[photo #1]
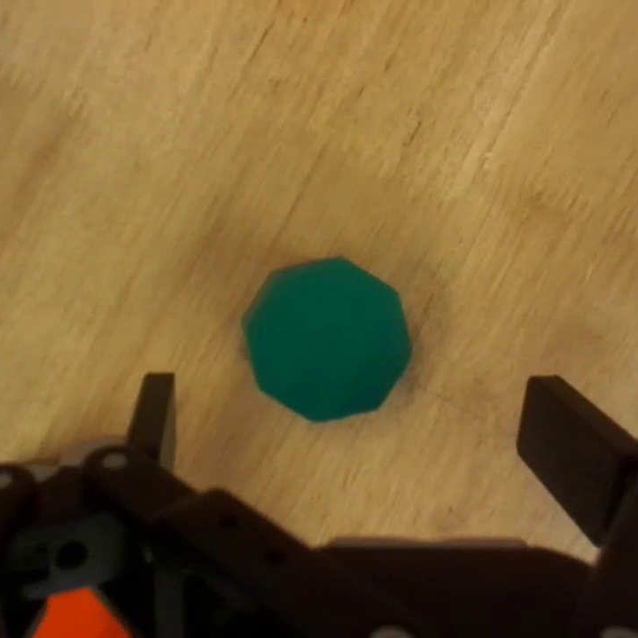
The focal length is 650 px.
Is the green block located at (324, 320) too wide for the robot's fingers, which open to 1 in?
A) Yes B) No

A

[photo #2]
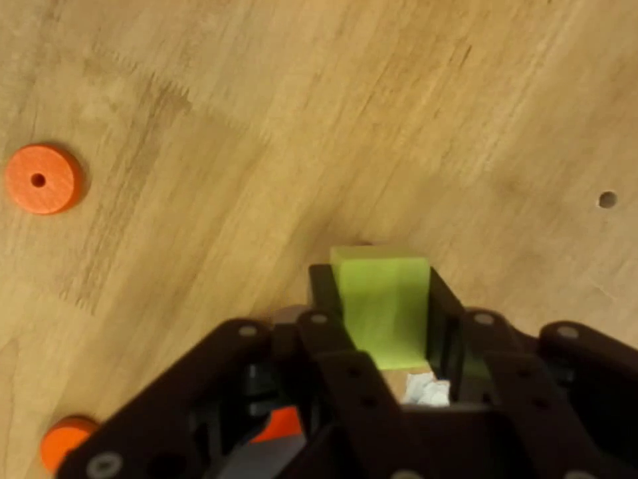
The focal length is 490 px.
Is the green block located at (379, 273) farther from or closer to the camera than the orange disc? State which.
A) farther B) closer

B

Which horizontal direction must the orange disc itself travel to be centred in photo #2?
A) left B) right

B

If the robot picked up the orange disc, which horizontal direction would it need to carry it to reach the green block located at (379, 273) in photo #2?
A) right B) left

A

